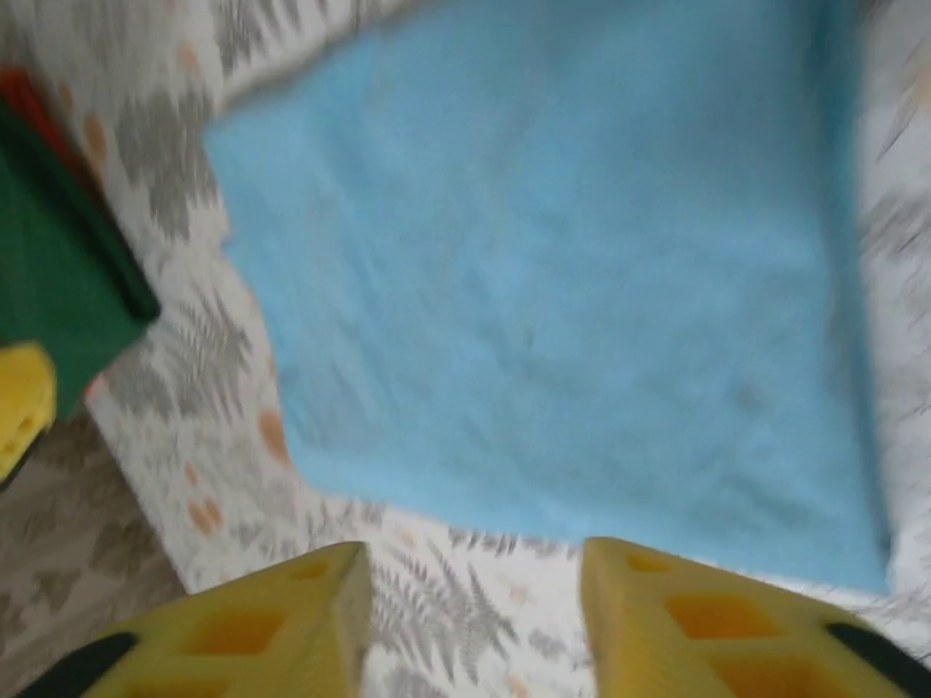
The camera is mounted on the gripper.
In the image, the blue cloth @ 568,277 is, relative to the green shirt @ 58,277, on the right.
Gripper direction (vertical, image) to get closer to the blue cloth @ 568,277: up.
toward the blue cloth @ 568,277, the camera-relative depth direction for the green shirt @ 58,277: closer
